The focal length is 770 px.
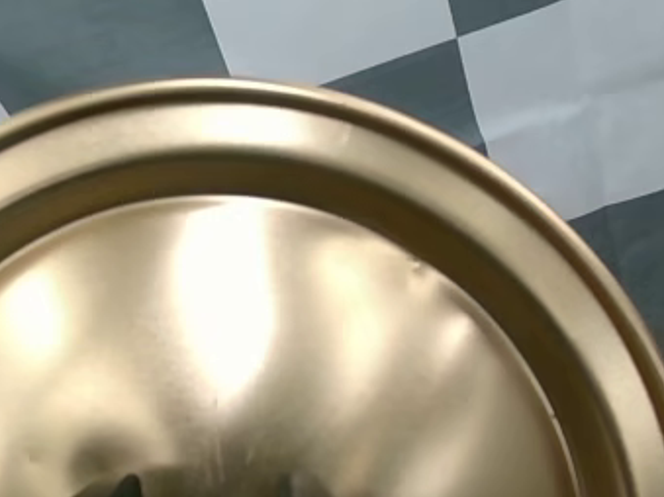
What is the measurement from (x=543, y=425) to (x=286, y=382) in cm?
5.1

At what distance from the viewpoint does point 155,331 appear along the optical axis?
14.4 cm

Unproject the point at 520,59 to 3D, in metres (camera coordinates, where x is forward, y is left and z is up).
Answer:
(0.548, -0.130, 0.130)

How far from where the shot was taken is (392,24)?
53.3cm

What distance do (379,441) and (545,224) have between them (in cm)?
5.2

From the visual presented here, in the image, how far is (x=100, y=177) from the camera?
148 mm

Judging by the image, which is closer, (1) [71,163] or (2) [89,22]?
(1) [71,163]

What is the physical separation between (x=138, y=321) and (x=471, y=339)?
0.212 feet

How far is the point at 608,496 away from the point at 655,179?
48.8 centimetres

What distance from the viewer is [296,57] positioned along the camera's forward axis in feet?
1.748

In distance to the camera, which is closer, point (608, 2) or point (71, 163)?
point (71, 163)

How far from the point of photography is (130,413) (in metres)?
0.141

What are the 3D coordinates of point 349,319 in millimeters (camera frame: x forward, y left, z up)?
(147, -3, -14)

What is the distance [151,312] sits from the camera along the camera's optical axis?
145mm

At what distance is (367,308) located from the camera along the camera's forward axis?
0.148 metres

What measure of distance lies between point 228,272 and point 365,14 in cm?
41.6

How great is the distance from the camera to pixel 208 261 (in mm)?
148

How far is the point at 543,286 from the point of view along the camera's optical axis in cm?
14.6

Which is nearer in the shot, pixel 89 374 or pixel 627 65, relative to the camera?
pixel 89 374

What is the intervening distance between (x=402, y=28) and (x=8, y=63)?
0.877 feet

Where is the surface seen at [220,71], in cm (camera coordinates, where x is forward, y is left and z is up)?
(53.0, 7.7, 12.1)
